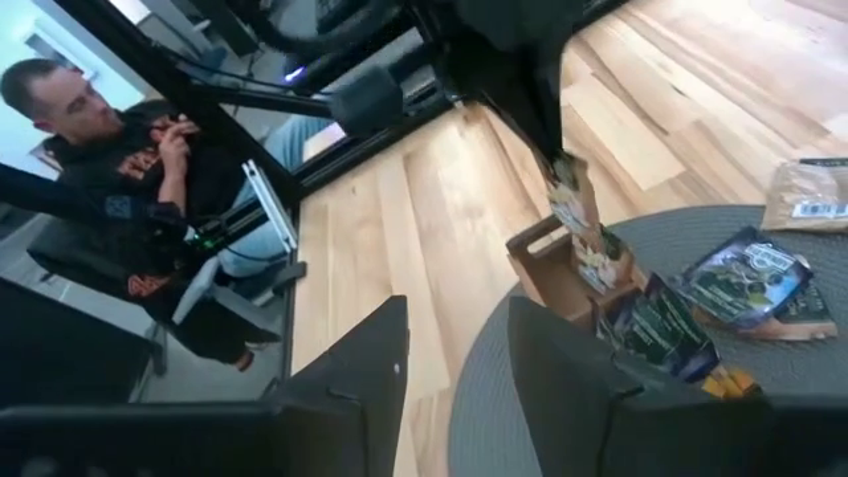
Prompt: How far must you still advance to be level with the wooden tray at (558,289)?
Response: Roughly 24.1 centimetres.

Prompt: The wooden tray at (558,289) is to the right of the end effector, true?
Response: yep

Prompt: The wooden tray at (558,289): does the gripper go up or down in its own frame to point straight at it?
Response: Down.

